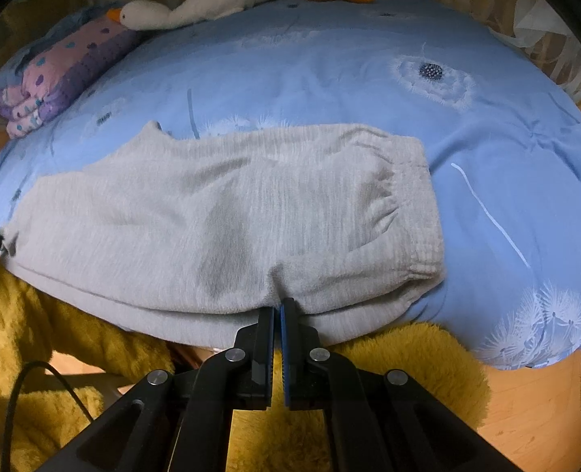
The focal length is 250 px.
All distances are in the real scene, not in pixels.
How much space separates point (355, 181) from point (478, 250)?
10.6 cm

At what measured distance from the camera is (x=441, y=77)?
251 millimetres

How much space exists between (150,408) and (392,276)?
11.2 cm

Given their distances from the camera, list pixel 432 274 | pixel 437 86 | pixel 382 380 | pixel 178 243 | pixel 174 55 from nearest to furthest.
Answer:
pixel 382 380 < pixel 432 274 < pixel 178 243 < pixel 437 86 < pixel 174 55

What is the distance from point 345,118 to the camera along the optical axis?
0.234 m

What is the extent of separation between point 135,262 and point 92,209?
0.299ft

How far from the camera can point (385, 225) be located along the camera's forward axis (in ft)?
0.419

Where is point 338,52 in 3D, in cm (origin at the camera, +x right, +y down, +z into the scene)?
(8.0, -28.8, 31.1)

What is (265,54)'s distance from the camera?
13.50 inches

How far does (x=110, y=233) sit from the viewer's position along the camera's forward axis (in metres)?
0.152

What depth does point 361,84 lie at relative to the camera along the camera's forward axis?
0.863 ft

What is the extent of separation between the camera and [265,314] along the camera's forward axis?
0.352 feet

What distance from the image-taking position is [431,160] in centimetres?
18.7

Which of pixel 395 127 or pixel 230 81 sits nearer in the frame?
pixel 395 127

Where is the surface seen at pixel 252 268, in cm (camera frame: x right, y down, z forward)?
(-1.9, 1.6, 12.5)

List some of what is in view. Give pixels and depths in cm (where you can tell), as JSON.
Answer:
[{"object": "blue bed cover", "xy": [318, 75], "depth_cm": 28.3}, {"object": "white plush goose", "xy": [212, 1]}, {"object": "folded purple blanket", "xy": [62, 75]}, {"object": "black cable", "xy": [9, 416]}, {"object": "yellow fuzzy garment", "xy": [426, 354]}]

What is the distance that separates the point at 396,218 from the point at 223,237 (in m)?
0.095

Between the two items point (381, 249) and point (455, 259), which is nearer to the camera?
point (381, 249)
